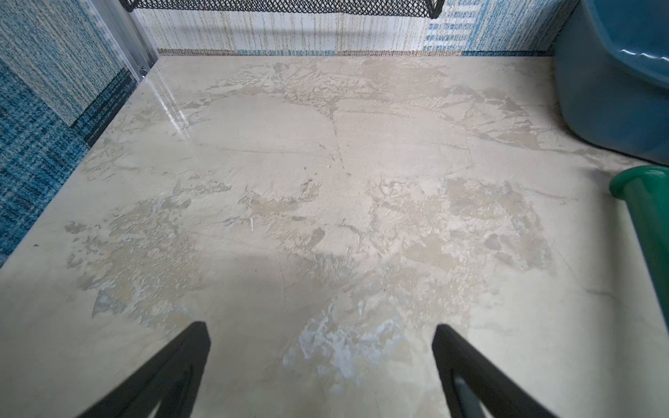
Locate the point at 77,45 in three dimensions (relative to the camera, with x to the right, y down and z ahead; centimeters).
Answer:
(-30.5, -18.4, 28.9)

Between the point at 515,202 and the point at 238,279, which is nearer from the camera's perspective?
the point at 238,279

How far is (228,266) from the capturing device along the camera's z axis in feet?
0.582

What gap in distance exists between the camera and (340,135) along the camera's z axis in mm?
256

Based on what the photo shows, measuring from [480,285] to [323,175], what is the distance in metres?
0.152

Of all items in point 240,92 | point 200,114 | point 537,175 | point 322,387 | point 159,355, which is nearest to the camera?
point 159,355

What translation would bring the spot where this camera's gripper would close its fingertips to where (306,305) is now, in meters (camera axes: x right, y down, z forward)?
(-0.012, 0.016, 0.068)

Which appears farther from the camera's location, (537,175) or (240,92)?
(240,92)

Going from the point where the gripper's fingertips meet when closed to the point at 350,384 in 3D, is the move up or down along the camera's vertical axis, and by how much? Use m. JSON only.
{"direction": "down", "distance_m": 0.051}

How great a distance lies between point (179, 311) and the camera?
6.33 inches

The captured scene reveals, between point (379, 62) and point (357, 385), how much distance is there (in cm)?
35.9

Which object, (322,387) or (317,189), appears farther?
(317,189)

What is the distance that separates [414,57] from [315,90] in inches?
6.52

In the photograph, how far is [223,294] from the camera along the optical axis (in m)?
0.167

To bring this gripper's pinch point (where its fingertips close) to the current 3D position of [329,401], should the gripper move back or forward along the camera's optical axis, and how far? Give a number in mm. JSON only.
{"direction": "forward", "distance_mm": 40}

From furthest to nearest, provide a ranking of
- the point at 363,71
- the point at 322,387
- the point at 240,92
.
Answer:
the point at 363,71
the point at 240,92
the point at 322,387

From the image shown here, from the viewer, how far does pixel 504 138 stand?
0.252 metres

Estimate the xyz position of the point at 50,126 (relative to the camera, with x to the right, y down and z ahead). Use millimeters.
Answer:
(-307, -80, 262)

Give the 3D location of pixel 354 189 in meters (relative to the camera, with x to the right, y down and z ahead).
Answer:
(0.028, -0.012, 0.217)

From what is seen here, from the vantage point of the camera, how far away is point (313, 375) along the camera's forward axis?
0.142 metres

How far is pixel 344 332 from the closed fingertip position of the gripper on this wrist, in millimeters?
67

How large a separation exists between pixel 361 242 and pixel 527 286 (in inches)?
4.80

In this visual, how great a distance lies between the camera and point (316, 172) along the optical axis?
0.747 feet

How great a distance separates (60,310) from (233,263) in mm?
117

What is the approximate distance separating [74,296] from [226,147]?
0.528 ft

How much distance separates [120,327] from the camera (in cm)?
15.6

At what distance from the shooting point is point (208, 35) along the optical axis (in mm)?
349
